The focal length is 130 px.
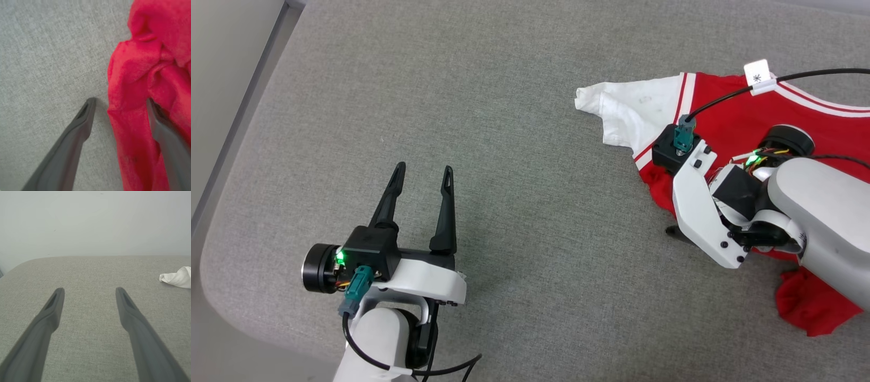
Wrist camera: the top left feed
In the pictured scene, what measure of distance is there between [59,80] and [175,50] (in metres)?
0.080

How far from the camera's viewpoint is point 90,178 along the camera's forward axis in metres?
0.124

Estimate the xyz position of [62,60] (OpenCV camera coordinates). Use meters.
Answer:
(-0.023, -0.025, 0.097)

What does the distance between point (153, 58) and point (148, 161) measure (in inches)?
2.95

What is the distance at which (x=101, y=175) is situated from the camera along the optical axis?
119 mm

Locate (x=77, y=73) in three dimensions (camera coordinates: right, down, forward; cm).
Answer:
(-1.2, -1.6, 9.7)

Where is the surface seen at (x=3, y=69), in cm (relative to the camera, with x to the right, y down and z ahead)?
(-7.3, -2.1, 11.5)

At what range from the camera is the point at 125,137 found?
0.090 meters

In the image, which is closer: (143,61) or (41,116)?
(143,61)

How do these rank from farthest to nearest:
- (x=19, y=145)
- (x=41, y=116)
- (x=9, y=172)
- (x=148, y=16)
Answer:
(x=9, y=172) > (x=19, y=145) > (x=41, y=116) > (x=148, y=16)

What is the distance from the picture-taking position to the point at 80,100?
4.03 inches

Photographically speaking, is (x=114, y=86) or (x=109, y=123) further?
(x=109, y=123)

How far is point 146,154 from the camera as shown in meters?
0.091

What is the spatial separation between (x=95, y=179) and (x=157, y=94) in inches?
3.94

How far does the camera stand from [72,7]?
85mm

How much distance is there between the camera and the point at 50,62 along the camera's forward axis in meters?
0.100

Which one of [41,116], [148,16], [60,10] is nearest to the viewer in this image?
[148,16]

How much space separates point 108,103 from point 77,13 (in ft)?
0.205

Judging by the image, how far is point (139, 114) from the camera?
0.088 meters

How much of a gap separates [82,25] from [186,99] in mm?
78

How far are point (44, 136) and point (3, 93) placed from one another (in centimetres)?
5.1

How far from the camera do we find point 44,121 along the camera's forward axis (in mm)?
118
